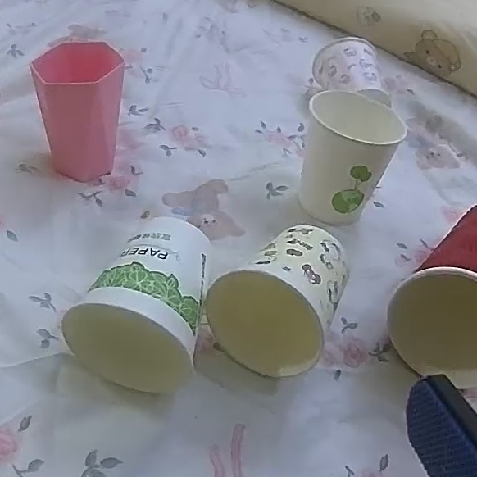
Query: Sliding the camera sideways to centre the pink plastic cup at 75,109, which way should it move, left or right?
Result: Left
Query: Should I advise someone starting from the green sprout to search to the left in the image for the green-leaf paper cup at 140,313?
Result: Yes
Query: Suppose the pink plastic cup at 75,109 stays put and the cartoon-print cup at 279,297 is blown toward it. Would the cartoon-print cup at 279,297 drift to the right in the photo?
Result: No
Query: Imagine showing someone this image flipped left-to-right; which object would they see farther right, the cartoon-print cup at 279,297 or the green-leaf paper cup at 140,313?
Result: The green-leaf paper cup
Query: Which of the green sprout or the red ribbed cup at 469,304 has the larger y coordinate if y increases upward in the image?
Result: The green sprout
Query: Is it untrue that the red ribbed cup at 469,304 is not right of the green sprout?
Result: Yes
